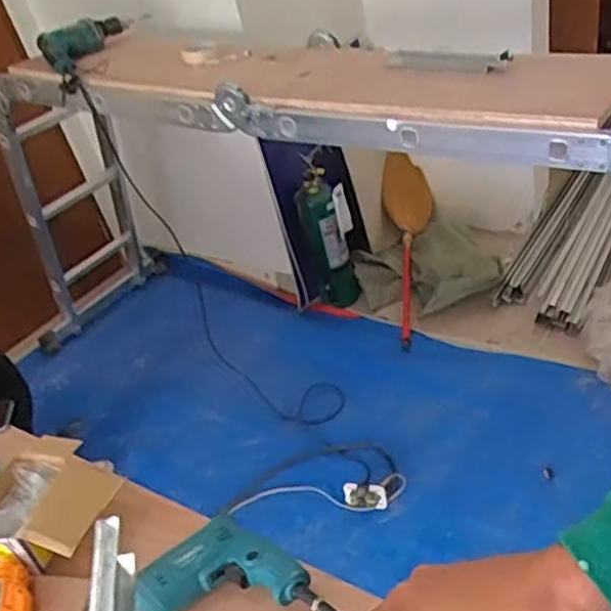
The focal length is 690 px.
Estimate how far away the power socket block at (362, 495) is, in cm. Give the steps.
Endpoints: (343, 498), (387, 498)
Physical span ≈ 11.7 cm
Span in the image = 387 − 343 = 44 px
Depth = focal length × physical span / span in the image = 690 × 11.7 / 44 = 183.5 cm
